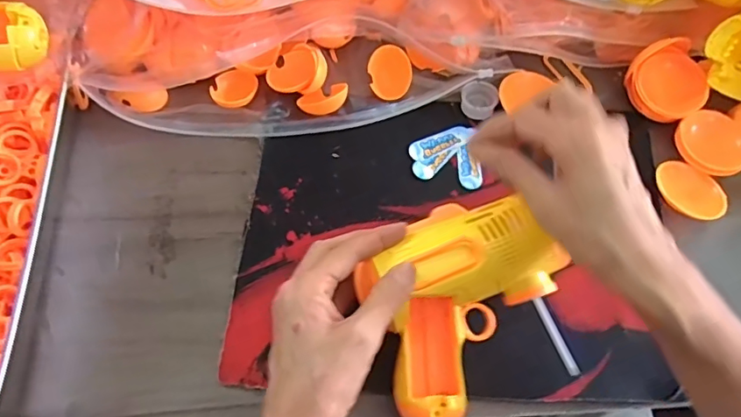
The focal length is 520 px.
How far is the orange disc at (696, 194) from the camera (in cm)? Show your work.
Edges: (655, 173), (727, 210)
Physical size ≈ 6.3 cm
Apparent size = √((727 - 655)² + (210 - 173)²) = 81 px
Depth = focal length × physical size / apparent size = 520 × 6.3 / 81 = 40.4 cm
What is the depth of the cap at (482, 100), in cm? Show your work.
Edges: (479, 79), (479, 120)
Physical size ≈ 3.4 cm
Apparent size = 120 - 79 = 41 px
Depth = focal length × physical size / apparent size = 520 × 3.4 / 41 = 43.1 cm
